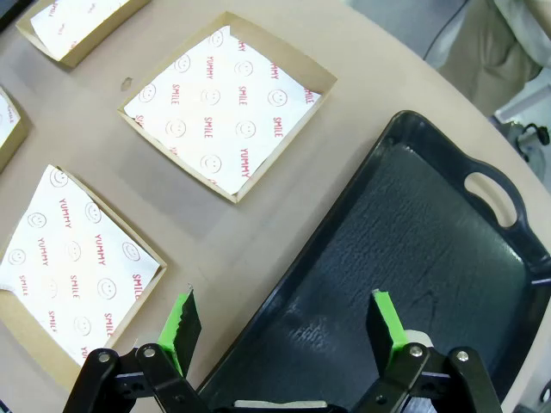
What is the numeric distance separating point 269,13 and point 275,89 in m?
0.103

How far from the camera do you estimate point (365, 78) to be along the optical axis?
289 mm

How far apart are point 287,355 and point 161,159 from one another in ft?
0.631

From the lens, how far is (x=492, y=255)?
0.277m

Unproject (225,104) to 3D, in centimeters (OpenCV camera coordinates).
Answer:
(-4.8, -9.7, 26.3)

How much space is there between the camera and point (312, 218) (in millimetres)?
256

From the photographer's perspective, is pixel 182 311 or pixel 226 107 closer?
pixel 182 311

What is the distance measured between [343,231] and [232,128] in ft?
0.421

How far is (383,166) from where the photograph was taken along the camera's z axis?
0.898 feet

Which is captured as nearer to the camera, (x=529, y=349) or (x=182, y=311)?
(x=182, y=311)

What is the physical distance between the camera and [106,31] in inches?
9.99

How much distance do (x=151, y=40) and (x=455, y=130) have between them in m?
0.334

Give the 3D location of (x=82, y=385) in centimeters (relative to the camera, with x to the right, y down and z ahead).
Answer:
(-5.7, 5.0, 6.8)

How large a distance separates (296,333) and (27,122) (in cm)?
33.0

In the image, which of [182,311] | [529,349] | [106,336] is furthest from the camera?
[529,349]

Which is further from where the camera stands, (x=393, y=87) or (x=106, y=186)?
(x=393, y=87)

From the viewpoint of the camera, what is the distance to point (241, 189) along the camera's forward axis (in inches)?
9.82

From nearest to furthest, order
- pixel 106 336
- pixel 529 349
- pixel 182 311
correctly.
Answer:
pixel 182 311 < pixel 106 336 < pixel 529 349

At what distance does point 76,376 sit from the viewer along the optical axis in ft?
0.656

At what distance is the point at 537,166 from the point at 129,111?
129.6cm

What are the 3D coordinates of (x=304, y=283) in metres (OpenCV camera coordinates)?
(0.020, 0.056, 0.245)

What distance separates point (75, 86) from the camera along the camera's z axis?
0.813ft

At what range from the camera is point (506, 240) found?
0.284m
